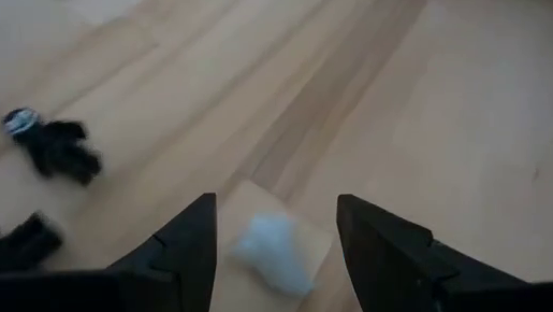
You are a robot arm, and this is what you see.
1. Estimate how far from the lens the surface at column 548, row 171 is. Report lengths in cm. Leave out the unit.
18.3
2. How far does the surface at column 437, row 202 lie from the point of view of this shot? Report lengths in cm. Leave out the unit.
15.4
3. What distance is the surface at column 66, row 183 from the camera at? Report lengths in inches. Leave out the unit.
4.6
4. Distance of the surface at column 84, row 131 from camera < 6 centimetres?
no
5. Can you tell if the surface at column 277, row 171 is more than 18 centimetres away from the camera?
no
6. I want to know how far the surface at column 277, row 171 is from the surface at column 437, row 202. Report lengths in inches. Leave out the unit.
2.8
